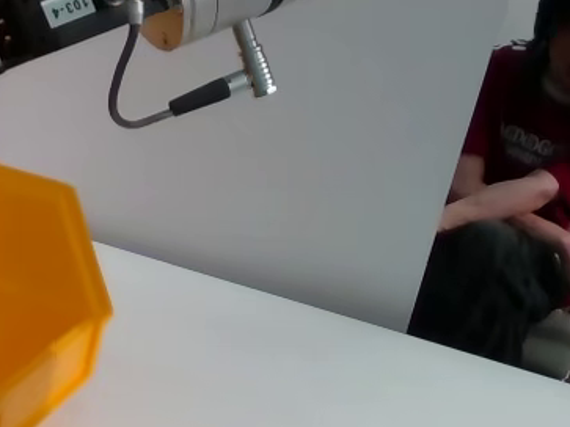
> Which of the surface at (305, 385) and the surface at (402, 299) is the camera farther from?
the surface at (402, 299)
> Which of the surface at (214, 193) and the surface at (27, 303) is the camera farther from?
the surface at (214, 193)
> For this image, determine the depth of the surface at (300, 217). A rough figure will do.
roughly 81 cm
